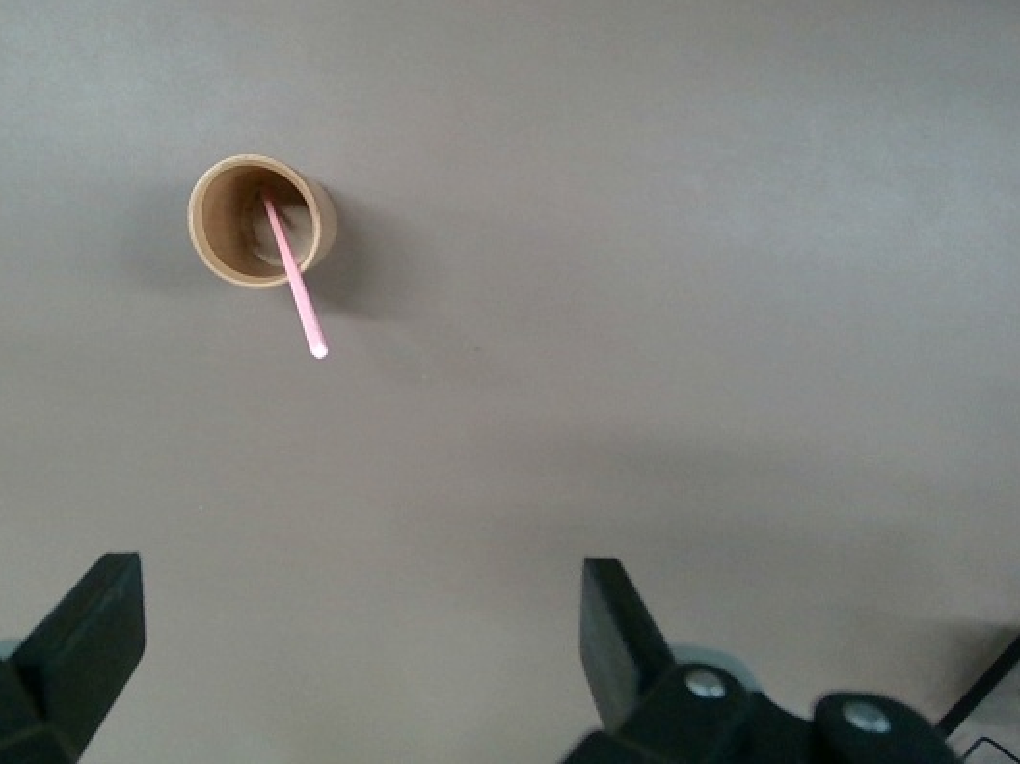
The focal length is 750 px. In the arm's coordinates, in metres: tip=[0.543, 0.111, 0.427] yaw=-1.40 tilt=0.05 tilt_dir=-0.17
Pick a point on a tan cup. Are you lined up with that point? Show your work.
Tan cup: at (228, 222)
Going straight down, the gripper lands at: (392, 340)
Offset right in the picture ≈ -0.114 m
Offset up in the picture ≈ 0.093 m
Picture right, in the arm's axes = (cos(yaw), sin(yaw)) = (cos(-1.40), sin(-1.40)) = (0.170, -0.985)
Picture up, in the arm's axes = (-sin(yaw), cos(yaw)) = (0.985, 0.170)
Move = offset right · picture right + offset up · picture up = -0.114 · (0.170, -0.985) + 0.093 · (0.985, 0.170) = (0.072, 0.128) m
Target = tip + move = (0.543, 0.111) + (0.072, 0.128) = (0.615, 0.239) m
Length of the move = √(0.072² + 0.128²) = 0.147 m
Lined up (within 0.02 m)? 0.147 ≥ 0.02, so no
